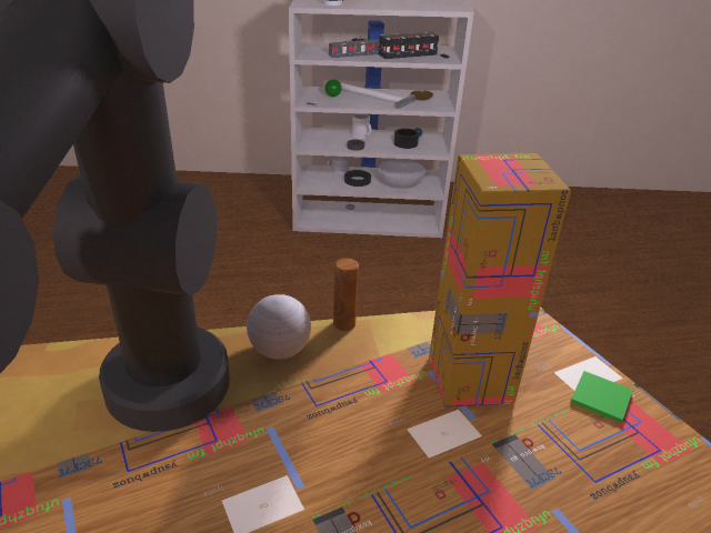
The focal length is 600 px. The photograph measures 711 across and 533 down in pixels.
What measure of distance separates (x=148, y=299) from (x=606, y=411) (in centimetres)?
43.2

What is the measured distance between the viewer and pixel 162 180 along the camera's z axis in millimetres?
447

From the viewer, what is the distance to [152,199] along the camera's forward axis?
1.461ft

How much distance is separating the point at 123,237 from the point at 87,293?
6.156ft

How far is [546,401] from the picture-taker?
60.0 centimetres

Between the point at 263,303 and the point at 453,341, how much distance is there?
7.56 inches

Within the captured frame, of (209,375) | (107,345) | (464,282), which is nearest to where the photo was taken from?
(464,282)

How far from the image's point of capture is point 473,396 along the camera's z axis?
0.58 m

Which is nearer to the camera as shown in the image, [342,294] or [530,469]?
[530,469]

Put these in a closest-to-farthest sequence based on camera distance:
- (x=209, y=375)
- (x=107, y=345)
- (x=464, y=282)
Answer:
(x=464, y=282), (x=209, y=375), (x=107, y=345)

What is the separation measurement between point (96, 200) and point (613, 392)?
506 millimetres

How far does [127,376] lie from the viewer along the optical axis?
0.55m

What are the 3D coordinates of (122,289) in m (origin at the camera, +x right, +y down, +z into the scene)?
(-0.190, 0.019, 0.483)

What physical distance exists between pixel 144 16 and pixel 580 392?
0.51 m

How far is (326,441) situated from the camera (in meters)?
0.54

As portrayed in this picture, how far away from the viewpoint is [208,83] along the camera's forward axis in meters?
2.78

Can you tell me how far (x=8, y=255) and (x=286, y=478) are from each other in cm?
31.4

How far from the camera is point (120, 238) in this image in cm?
44.6

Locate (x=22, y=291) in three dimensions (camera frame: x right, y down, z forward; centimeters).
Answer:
(-16.6, 1.3, 29.3)

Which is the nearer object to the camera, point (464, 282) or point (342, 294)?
point (464, 282)

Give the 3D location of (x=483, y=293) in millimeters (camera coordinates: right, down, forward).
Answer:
(107, 23, 513)

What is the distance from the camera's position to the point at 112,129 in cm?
40.5
